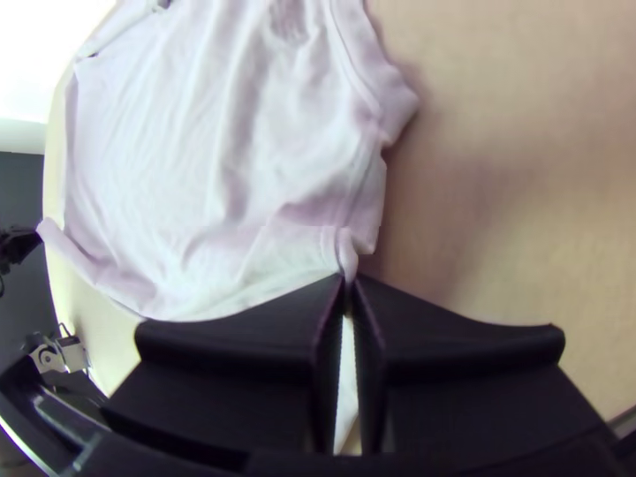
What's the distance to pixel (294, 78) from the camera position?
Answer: Around 16.1 cm
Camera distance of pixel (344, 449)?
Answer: Around 17.5 cm
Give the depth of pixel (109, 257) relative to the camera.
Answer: Around 29.6 cm
